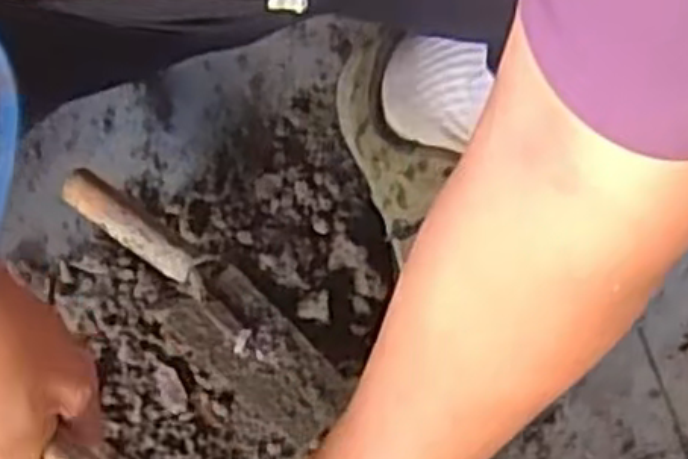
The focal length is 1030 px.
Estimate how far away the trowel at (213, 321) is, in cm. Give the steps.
Endpoints: (71, 171), (328, 427)
True size ≈ 23.4 cm
Size in pixels = √((328 - 71)² + (427 - 171)²) = 363 px
Depth = focal length × true size / size in pixels = 1030 × 23.4 / 363 = 66.4 cm
